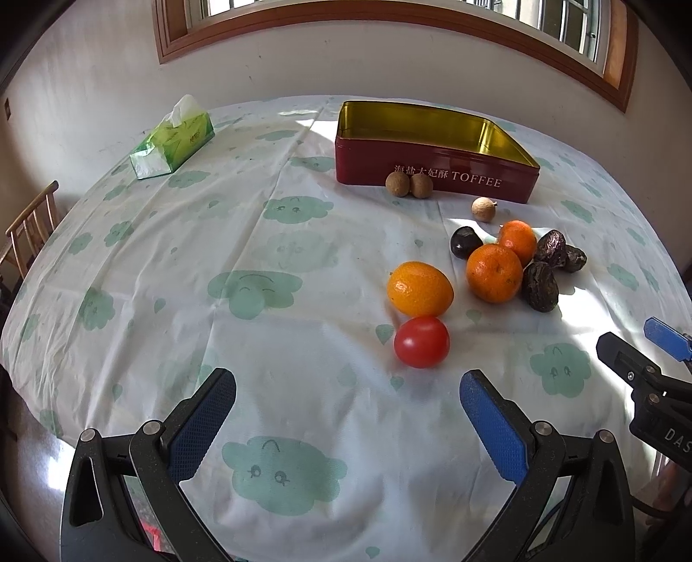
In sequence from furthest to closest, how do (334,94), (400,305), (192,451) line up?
(334,94)
(400,305)
(192,451)

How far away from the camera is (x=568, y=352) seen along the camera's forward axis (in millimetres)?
148

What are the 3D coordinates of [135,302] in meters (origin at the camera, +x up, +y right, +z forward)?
(-0.009, -0.181, 0.173)

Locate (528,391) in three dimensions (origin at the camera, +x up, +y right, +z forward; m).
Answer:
(-0.065, 0.117, 0.135)

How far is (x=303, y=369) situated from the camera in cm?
14.8

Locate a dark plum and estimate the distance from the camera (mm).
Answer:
(465, 242), 187 mm

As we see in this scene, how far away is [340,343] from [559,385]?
0.16 metres

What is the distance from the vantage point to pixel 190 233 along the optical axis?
0.22 metres

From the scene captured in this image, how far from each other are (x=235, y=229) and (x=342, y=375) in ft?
0.53

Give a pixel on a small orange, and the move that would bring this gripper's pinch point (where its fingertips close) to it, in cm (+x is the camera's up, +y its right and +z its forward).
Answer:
[420, 288], offset (3.7, 4.1, 1.6)

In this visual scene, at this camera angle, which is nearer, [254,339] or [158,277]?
[254,339]

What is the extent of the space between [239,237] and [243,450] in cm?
16.8

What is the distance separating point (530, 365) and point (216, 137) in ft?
1.78

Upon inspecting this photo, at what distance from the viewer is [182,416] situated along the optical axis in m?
0.07

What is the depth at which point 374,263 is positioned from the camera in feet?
0.64

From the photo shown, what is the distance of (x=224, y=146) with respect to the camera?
1.132 feet

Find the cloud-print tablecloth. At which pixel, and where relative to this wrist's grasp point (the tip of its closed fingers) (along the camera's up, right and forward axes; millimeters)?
(268,337), offset (6, -49, 29)

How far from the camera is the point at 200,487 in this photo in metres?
0.10

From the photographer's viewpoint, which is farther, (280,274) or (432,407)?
(280,274)

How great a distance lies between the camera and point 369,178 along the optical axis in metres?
0.25
